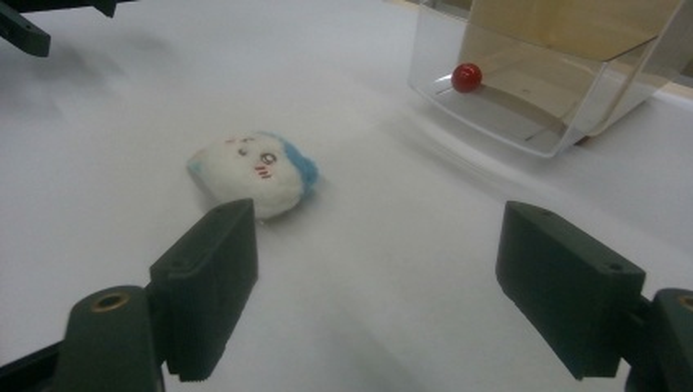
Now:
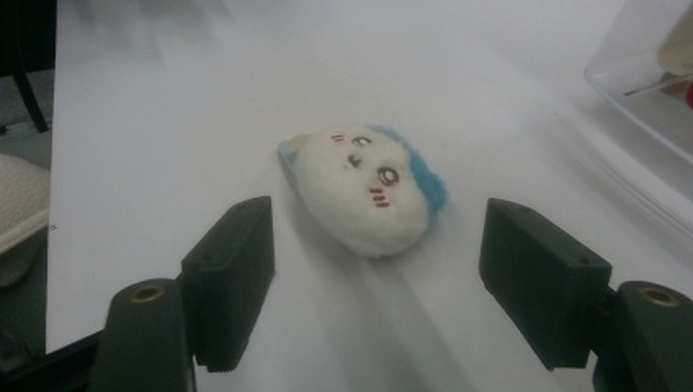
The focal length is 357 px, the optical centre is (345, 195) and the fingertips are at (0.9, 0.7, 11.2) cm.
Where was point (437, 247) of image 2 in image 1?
[320, 212]
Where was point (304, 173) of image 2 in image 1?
[207, 168]
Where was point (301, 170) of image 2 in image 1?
[205, 170]
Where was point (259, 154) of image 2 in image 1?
[169, 170]
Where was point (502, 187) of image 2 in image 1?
[366, 167]
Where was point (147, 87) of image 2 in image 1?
[55, 135]
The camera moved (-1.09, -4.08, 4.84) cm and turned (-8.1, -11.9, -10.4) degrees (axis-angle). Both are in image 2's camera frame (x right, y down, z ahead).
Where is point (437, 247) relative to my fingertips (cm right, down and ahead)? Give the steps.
Match in image 1: (320, 212)
Lens distortion: small
Without the rotation = (320, 212) rotated by (8.1, 11.9, 10.4) degrees = (396, 163)
Disparity in y = 163 − 247 = -84 px
Pixels from centre = 163 − 195 = -32 px
Depth = (focal length × move down − pixels from centre × move ahead) / disparity = (357 × (-4.08) − (-32) × 4.84) / (-84) = (-1456.56 − (-154.88)) / (-84) = -1301.68 / (-84) = 15.5 cm
Right of the camera = (x − centre x) × depth / focal length = (437 − 345) × 15.5 / 357 = 4.0 cm
Down from the camera = (y − centre y) × depth / focal length = (247 − 195) × 15.5 / 357 = 2.3 cm
From the fingertips = (right, down, depth) − fingertips = (4.0, 2.3, 15.5) − (0.9, 0.7, 11.2) = (3.1, 1.6, 4.3) cm
Would the fingertips close on that exact spot? no
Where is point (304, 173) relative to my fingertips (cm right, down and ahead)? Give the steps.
Match in image 1: (207, 168)
Lens distortion: small
Without the rotation = (207, 168) rotated by (8.1, 11.9, 10.4) degrees = (296, 102)
Disparity in y = 102 − 173 = -71 px
Pixels from centre = 102 − 195 = -93 px
Depth = (focal length × move down − pixels from centre × move ahead) / disparity = (357 × (-4.08) − (-93) × 4.84) / (-71) = (-1456.56 − (-450.12)) / (-71) = -1006.44 / (-71) = 14.2 cm
Right of the camera = (x − centre x) × depth / focal length = (304 − 345) × 14.2 / 357 = -1.6 cm
Down from the camera = (y − centre y) × depth / focal length = (173 − 195) × 14.2 / 357 = -0.9 cm
From the fingertips = (right, down, depth) − fingertips = (-1.6, -0.9, 14.2) − (0.9, 0.7, 11.2) = (-2.5, -1.6, 3.0) cm
Would the fingertips close on that exact spot? no
